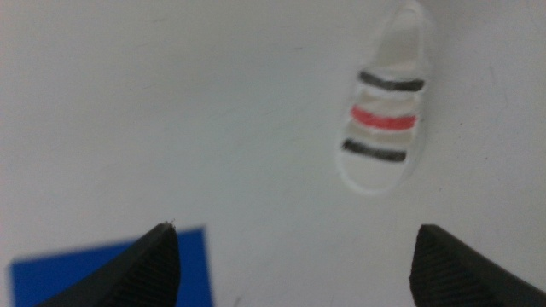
Am I right that the mat near <61, 270> is closer to the camera than the shoe near <385, 111>, or not? (yes/no) No.
For the log: distance between the shoe near <385, 111> and the mat near <61, 270> (millimeters)? Digits only. 300
I want the depth gap: how far behind the spot at <461, 93> is the spot at <25, 252> (millimeters)? Digits only. 81
How far does the spot at <347, 95> lie from the point of view of this shot (millimeters)? Digits only. 283
what depth is the spot at <11, 234> at
Use millimeters. Digits only. 346
If I'm looking through this camera, how far away is the spot at <525, 227> (millimeters)? Digits only. 250
camera to the spot at <515, 130> distance pls
Use millimeters. Digits only. 254
